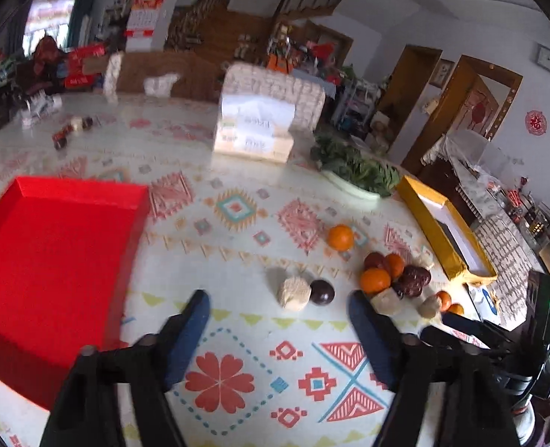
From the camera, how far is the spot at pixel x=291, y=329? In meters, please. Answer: 0.197 meters
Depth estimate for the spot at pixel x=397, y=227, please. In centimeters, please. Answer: 40.2 centimeters
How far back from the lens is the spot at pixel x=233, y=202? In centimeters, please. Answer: 30.0 centimeters
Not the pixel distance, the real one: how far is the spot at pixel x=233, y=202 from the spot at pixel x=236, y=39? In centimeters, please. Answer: 385.6 centimeters
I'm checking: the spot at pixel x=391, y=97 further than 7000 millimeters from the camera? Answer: nope
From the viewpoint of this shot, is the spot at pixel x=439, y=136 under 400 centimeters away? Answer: yep
